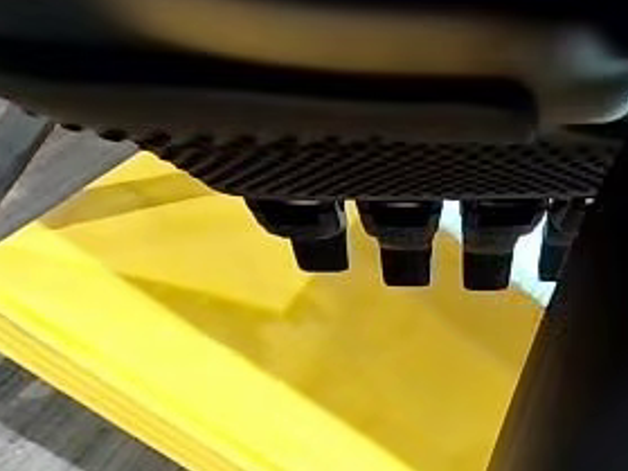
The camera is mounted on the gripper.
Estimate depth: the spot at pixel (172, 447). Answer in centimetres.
The camera is separated from the spot at pixel (172, 447) by 55.2 cm.

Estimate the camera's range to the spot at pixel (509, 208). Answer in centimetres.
The spot at pixel (509, 208) appears at a camera distance of 12.4 cm.

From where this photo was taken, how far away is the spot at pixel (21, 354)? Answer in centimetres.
The spot at pixel (21, 354) lies at roughly 56.1 cm from the camera.

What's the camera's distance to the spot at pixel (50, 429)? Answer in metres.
Measured from the camera, the spot at pixel (50, 429) is 0.696 m away.

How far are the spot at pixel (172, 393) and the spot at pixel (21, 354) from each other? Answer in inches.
Between the spot at pixel (172, 393) and the spot at pixel (21, 354), the distance is 4.4 in.

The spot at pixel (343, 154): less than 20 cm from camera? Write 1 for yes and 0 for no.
1

